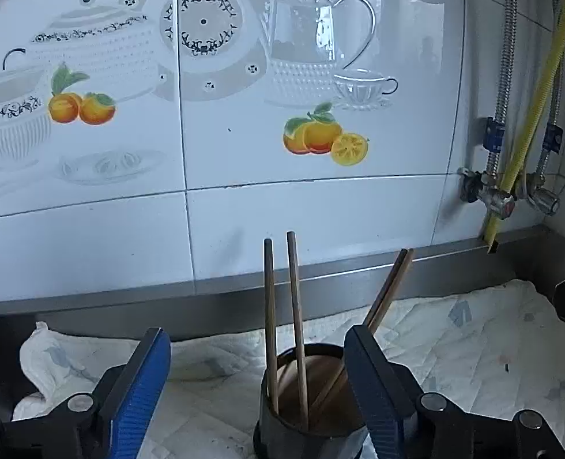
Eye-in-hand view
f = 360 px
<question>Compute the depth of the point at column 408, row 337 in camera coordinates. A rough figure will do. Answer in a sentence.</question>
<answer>The camera is separated from the point at column 408, row 337 by 0.45m.</answer>
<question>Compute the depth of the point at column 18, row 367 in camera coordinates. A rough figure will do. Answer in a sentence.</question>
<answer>The camera is separated from the point at column 18, row 367 by 0.31m.</answer>
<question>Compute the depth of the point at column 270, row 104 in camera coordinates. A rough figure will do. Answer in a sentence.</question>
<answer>The camera is separated from the point at column 270, row 104 by 0.32m.</answer>
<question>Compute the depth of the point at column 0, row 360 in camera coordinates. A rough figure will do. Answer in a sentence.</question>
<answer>The camera is separated from the point at column 0, row 360 by 0.30m.</answer>
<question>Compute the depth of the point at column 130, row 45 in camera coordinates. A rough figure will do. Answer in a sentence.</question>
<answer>The camera is separated from the point at column 130, row 45 by 0.26m.</answer>
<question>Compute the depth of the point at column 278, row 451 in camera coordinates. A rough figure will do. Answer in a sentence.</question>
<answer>The camera is separated from the point at column 278, row 451 by 0.26m.</answer>
